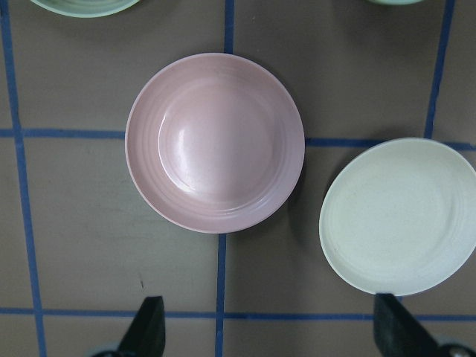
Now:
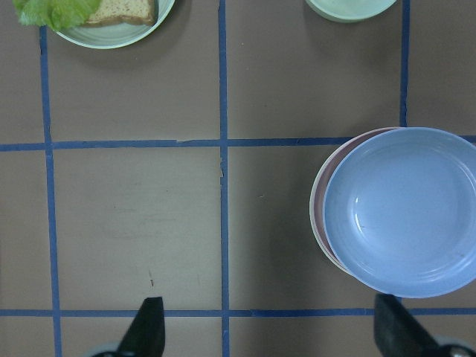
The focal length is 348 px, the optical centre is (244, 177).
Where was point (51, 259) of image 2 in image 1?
[29, 257]
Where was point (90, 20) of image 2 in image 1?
out of view
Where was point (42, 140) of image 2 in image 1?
[10, 126]
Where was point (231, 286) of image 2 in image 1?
[227, 290]
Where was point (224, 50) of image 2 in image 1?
[232, 28]
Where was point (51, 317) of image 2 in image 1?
[33, 316]
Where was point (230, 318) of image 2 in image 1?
[225, 320]
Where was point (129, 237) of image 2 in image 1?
[117, 238]
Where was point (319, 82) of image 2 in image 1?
[341, 74]
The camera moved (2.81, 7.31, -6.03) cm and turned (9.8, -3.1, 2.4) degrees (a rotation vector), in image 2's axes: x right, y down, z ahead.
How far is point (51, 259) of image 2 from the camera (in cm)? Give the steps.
Same point in image 1: (29, 257)
Lens distortion: small
With the camera's turn undone = (29, 257) rotated by (-9.8, 3.1, -2.4) degrees = (48, 328)
Shift in y = 328 - 259 = 69 px
Pixels from centre = 328 - 177 = 151 px
Depth = (focal length * move down - pixels from centre * move ahead) / shift = (348 * 7.31 - 151 * (-6.03)) / 69 = (2543.88 - (-910.53)) / 69 = 3454.41 / 69 = 50.1 cm
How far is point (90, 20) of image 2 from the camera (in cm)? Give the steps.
Same point in image 1: out of view, so can't triangulate
Estimated depth ~ 44.5 cm
